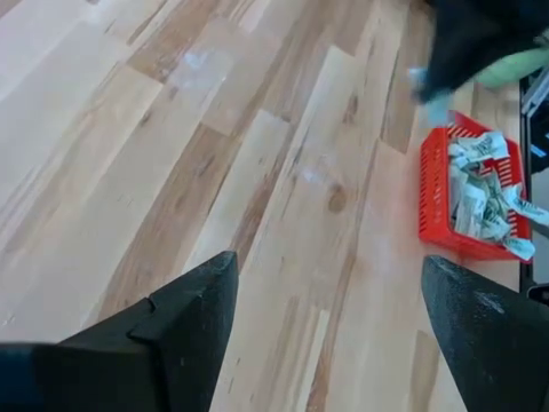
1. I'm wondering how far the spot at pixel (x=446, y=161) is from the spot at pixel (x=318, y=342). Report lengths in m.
It comes to 0.219 m.
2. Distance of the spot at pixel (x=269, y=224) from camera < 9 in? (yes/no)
no
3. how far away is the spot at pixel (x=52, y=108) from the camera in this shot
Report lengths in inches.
About 12.2 in.
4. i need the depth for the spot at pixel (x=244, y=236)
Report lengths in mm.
I'd estimate 324 mm.
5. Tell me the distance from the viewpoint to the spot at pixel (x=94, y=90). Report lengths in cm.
I'd estimate 32.8 cm.
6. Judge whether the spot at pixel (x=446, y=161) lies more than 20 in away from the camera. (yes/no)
no
